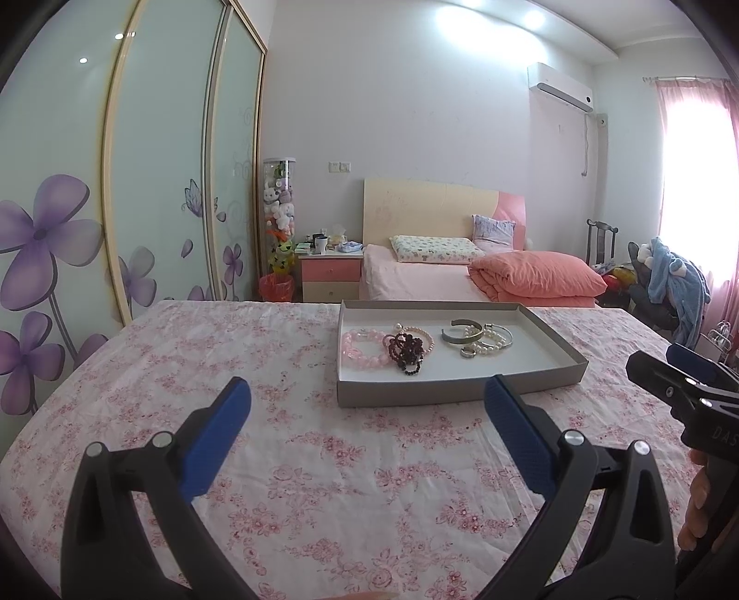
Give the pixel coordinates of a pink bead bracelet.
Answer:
(358, 351)

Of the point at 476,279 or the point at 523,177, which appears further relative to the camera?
the point at 523,177

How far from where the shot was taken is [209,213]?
4.412 ft

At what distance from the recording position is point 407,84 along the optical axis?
1870 millimetres

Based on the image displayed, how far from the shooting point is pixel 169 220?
1.00 meters

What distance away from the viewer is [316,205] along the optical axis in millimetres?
2224

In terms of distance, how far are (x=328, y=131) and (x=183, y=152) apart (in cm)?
131.8

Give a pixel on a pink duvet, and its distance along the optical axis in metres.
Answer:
[536,277], 1.204 metres

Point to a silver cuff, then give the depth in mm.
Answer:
(462, 335), 427 mm

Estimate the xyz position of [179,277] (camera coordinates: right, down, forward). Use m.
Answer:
(-0.895, -0.113, 1.128)

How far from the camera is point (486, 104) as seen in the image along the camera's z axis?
6.400ft

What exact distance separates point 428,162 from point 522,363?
221.0 centimetres

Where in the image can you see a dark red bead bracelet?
(407, 351)

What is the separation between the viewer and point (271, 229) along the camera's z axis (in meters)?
2.07

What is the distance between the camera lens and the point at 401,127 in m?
2.02

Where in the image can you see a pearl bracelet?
(492, 344)

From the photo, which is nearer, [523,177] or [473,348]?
[473,348]

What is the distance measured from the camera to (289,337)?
410mm

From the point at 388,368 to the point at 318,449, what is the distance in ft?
0.48

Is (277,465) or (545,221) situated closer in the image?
(277,465)

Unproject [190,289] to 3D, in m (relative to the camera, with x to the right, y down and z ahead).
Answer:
(-0.900, -0.060, 1.236)

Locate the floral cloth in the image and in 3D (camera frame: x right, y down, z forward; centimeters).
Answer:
[277,369], at (-11.3, 8.5, 33.4)

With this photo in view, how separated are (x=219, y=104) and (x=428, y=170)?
66.83 inches
